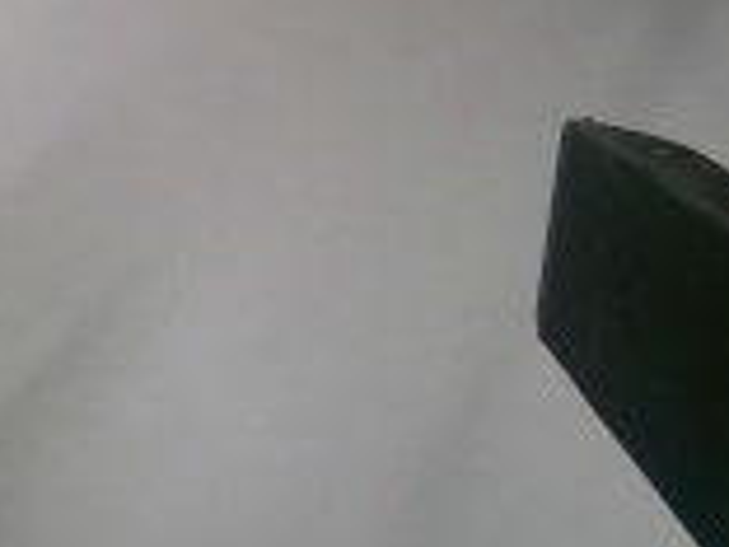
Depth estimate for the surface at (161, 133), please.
186 millimetres.
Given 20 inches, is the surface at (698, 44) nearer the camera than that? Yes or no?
Yes.
